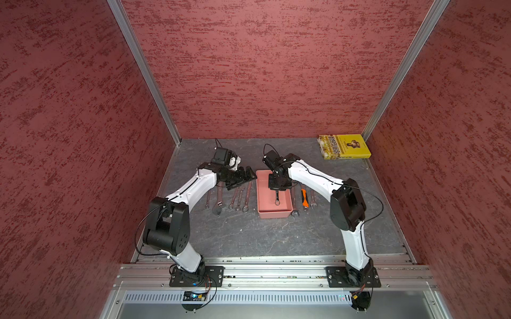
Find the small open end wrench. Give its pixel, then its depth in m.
(238, 208), 0.935 m
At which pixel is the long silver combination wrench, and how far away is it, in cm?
(295, 211), 92.8 cm
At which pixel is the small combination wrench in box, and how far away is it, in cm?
(207, 206), 94.3 cm
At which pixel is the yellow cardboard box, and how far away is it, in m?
(352, 146), 1.167 m
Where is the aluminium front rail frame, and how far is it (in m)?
(250, 287), 0.739 m
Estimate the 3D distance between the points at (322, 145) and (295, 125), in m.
0.204
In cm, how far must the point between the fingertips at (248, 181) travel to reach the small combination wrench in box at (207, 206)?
24.8
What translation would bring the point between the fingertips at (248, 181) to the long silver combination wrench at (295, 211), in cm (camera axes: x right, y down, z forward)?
22.1, 14.5, 3.6
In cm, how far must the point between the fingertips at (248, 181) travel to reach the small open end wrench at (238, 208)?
15.1
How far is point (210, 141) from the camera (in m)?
1.236
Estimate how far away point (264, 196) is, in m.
0.976
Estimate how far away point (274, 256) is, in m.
0.810
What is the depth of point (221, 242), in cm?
84.2
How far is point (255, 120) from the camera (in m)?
1.149
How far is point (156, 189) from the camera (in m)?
1.045
